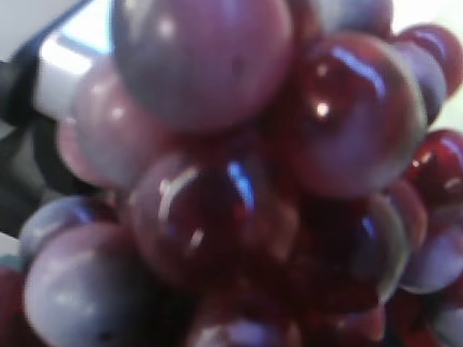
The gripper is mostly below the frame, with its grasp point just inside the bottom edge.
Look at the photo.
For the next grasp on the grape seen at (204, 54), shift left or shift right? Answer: Left.
